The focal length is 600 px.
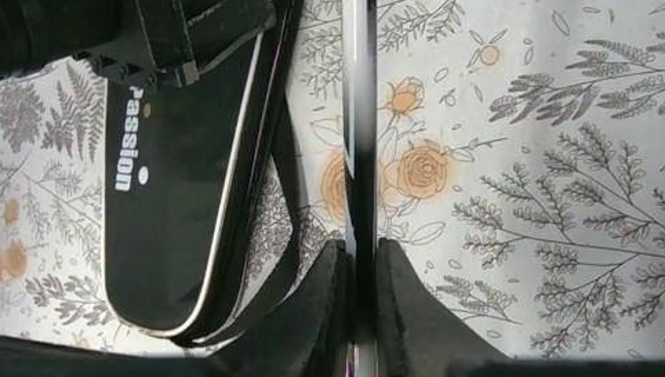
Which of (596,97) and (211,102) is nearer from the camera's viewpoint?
(596,97)

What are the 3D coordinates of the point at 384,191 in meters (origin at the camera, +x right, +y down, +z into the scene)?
(0.027, 0.001, 0.309)

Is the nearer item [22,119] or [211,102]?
[211,102]

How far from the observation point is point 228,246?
0.333 m

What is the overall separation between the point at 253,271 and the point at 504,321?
15.0cm

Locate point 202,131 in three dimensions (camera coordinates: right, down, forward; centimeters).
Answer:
(-7.2, -3.1, 33.5)

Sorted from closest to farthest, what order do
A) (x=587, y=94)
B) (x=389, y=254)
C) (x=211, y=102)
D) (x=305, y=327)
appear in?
(x=305, y=327) → (x=389, y=254) → (x=587, y=94) → (x=211, y=102)

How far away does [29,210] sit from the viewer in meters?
0.478

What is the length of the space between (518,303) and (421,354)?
209 millimetres

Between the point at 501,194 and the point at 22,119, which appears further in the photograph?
the point at 22,119

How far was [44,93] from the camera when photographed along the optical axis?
47.0 centimetres

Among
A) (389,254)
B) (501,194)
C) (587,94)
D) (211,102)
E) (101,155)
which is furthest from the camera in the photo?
(101,155)

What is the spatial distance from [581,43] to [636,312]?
11.8 centimetres

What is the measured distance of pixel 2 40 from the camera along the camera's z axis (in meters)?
0.205

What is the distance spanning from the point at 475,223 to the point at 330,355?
0.705 ft

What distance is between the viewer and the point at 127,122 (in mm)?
378

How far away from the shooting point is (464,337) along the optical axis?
8.5 centimetres

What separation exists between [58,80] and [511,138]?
351 mm

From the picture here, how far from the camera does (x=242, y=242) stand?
0.339 m

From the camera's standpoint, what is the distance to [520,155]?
27.0 cm

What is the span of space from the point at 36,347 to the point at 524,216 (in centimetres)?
39.1

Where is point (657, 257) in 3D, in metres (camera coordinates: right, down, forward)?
(0.135, 0.029, 0.239)

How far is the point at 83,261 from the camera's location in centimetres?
44.2
